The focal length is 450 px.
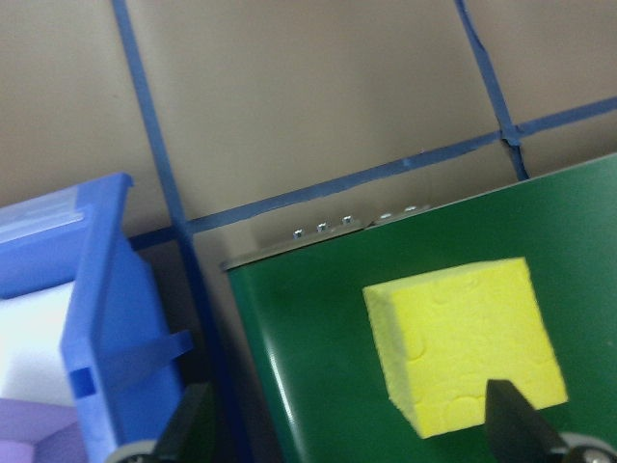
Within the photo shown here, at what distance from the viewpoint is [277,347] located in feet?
0.756

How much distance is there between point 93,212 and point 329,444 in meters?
0.170

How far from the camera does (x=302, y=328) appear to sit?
0.231 m

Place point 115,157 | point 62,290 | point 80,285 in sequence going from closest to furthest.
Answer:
point 80,285
point 62,290
point 115,157

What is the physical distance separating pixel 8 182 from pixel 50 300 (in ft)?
0.332

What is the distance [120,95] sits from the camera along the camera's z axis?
31.8 centimetres

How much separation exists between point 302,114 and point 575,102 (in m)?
0.196

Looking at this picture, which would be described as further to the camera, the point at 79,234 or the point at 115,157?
the point at 115,157

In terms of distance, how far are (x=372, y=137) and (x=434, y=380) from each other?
0.185 meters

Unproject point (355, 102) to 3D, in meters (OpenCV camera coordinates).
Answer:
(0.031, -0.092, 0.318)

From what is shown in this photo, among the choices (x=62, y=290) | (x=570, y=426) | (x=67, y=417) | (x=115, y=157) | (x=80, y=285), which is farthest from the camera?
(x=115, y=157)

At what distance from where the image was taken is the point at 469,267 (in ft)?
0.704

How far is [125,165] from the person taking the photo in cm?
31.3

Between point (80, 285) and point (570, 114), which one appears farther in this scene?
point (570, 114)

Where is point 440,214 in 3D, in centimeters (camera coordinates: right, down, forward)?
(6.8, -0.9, 23.9)

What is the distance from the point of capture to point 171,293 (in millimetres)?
303

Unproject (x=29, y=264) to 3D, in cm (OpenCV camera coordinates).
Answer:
(-16.1, 1.9, 25.4)

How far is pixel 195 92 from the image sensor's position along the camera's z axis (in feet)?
1.046

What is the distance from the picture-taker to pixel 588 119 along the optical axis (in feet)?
1.042

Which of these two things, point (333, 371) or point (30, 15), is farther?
point (30, 15)

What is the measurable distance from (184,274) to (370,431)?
15.8 centimetres

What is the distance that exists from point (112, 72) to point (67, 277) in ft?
0.491

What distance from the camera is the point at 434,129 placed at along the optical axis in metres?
0.317
